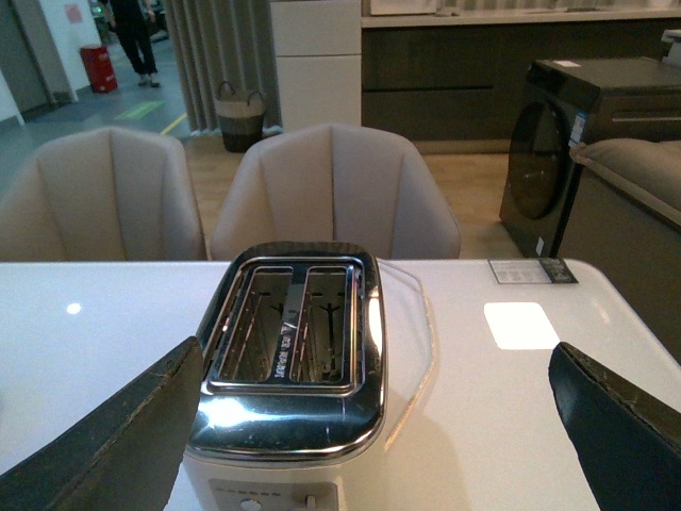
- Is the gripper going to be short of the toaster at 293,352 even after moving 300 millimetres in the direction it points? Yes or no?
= No
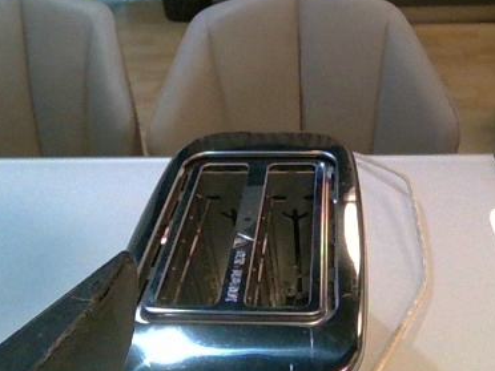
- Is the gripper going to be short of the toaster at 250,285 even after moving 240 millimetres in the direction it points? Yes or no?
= No
